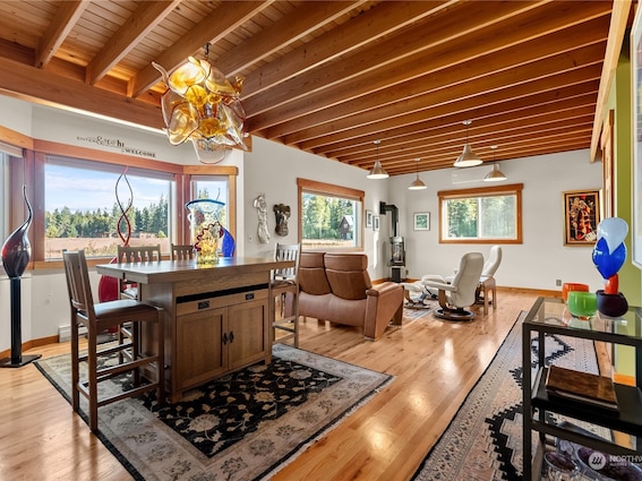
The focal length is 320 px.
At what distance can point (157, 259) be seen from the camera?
3.21 m

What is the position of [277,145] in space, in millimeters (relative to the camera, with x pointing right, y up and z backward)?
(-750, 1642, -5465)

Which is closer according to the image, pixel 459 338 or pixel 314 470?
pixel 314 470

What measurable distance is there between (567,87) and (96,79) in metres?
5.13

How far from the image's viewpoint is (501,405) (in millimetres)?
2175

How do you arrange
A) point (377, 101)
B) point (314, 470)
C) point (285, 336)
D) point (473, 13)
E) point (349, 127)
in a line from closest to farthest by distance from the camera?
point (314, 470)
point (473, 13)
point (285, 336)
point (377, 101)
point (349, 127)

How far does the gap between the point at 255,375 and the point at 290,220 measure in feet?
11.2

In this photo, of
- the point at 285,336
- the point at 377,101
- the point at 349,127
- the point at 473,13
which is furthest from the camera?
the point at 349,127

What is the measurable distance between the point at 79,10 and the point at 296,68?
5.67 ft

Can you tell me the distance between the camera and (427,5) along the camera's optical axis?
7.39 feet

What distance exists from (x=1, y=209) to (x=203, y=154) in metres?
2.23

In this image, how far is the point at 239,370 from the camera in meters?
2.58

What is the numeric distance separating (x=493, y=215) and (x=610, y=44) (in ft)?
16.5

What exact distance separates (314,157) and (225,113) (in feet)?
12.8

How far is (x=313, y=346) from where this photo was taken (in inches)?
129

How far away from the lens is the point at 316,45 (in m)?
2.92

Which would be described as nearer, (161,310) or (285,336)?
(161,310)

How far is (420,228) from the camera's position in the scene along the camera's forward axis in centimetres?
803

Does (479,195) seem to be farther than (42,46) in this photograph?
Yes

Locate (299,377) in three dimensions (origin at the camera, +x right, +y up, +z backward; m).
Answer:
(-0.18, -1.10, -2.54)

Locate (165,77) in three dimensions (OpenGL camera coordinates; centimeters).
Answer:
(-109, 114, -218)

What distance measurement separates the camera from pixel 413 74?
321cm

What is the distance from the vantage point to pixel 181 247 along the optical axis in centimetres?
350
